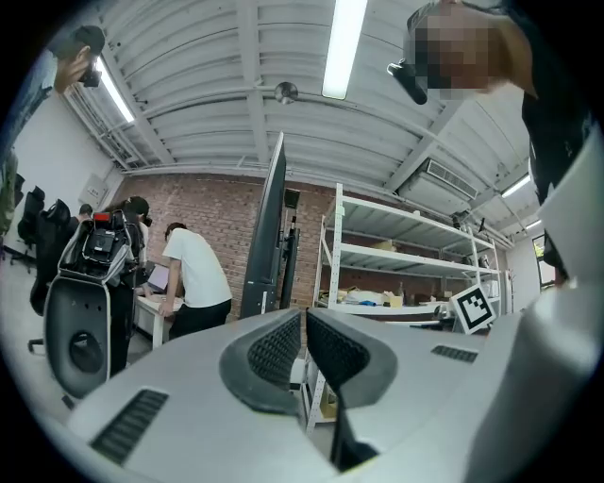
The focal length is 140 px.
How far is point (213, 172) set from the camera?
190.3 cm

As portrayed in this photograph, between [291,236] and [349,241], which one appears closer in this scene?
[291,236]

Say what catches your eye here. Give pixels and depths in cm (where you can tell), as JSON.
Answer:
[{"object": "white-shirted person", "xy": [197, 274], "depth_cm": 81.6}, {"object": "screen", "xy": [274, 225]}]

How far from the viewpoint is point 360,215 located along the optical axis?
1321 mm

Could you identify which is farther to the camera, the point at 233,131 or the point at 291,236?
the point at 233,131

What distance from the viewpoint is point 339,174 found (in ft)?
7.125

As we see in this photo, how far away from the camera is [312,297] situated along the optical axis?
1473 millimetres

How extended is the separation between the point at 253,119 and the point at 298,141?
66.6 cm

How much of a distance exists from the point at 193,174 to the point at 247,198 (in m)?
1.198

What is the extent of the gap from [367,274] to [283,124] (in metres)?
2.123

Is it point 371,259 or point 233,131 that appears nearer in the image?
point 371,259

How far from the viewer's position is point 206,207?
1728 mm

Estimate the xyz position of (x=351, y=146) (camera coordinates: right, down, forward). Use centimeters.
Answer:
(64.9, -124.7, 165.1)

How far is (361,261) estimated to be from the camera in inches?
52.83

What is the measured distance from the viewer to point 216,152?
1941 mm

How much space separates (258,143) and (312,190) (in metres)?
0.968

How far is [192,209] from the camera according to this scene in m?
1.700

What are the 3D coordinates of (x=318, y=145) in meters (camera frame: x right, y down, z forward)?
(0.213, -1.285, 1.729)
